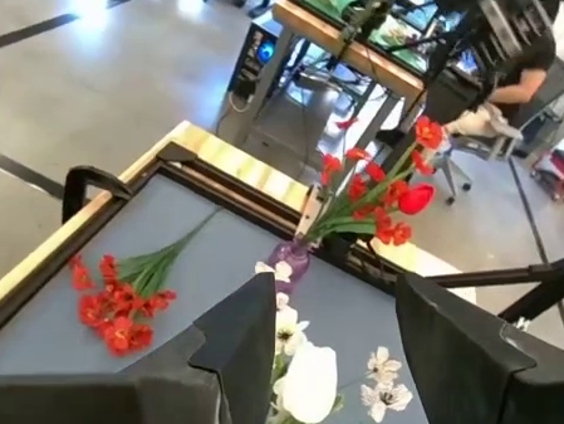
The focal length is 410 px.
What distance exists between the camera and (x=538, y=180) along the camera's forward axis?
14.501 ft

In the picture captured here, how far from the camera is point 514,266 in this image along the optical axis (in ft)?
9.416

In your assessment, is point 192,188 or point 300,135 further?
point 300,135

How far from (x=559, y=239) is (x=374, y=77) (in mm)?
2773

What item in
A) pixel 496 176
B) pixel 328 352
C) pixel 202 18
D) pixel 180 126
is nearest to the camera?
pixel 328 352

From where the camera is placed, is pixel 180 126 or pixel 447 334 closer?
pixel 447 334

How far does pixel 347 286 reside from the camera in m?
0.768

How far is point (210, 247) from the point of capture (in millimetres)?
697

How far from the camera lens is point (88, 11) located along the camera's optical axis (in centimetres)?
279.4

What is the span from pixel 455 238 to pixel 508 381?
2.976 meters

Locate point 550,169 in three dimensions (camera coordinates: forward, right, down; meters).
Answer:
(4.438, 3.032, -0.481)

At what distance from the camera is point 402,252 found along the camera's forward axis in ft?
2.951

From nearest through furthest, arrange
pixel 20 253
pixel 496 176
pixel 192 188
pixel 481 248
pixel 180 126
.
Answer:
pixel 192 188 < pixel 180 126 < pixel 20 253 < pixel 481 248 < pixel 496 176

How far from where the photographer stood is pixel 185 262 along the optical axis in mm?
654

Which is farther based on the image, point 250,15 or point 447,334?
point 250,15

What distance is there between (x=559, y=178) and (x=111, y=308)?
5045 mm

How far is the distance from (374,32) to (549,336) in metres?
2.108

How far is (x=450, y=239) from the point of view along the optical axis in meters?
2.746

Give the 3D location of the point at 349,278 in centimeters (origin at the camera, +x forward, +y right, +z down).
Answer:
(78.5, 13.3, 13.0)

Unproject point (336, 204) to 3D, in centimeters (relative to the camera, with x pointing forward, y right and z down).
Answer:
(54.2, 7.3, -1.0)

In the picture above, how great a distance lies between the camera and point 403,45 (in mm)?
2040

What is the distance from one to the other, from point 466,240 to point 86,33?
2868 mm

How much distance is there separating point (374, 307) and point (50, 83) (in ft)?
6.919
